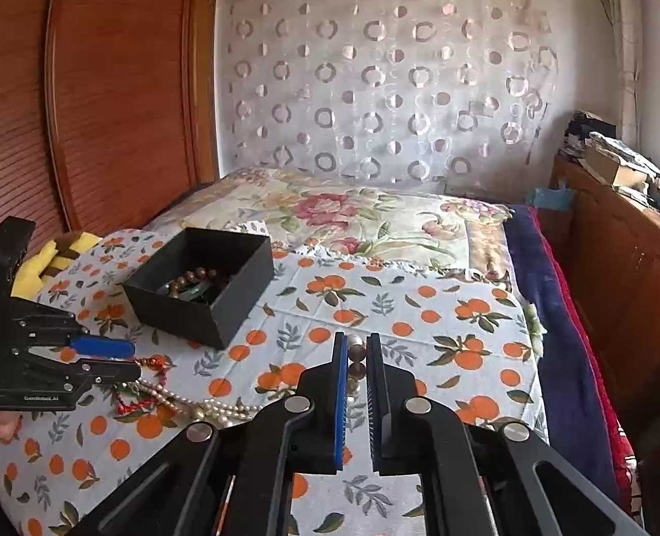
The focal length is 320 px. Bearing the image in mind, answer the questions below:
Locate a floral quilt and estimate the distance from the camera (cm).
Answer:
(348, 212), 119.0 cm

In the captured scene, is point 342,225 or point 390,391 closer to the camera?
point 390,391

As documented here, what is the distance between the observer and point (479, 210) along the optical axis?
122.5 cm

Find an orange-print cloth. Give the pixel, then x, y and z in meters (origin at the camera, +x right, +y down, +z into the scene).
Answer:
[409, 320], at (0.082, 0.054, 0.317)

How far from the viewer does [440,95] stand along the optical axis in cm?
168.3

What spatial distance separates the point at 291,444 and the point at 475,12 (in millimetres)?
2216

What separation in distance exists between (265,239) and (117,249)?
1.028 feet

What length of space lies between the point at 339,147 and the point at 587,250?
1.676 metres

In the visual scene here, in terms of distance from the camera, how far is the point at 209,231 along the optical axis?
0.368 m

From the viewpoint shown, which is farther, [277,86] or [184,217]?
[277,86]

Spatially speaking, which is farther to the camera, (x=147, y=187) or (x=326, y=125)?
(x=326, y=125)

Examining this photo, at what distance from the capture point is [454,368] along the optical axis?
260 millimetres

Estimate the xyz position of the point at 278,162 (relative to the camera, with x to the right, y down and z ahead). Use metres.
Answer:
(-0.387, -0.778, 2.229)

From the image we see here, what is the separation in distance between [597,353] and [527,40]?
6.055 feet

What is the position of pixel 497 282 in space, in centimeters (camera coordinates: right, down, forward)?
(45.9, 4.0, 78.1)

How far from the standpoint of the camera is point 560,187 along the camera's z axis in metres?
1.508

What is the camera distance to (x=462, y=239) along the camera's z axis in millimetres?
1022

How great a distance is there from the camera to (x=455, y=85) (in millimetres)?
1615

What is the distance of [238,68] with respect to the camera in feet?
6.249
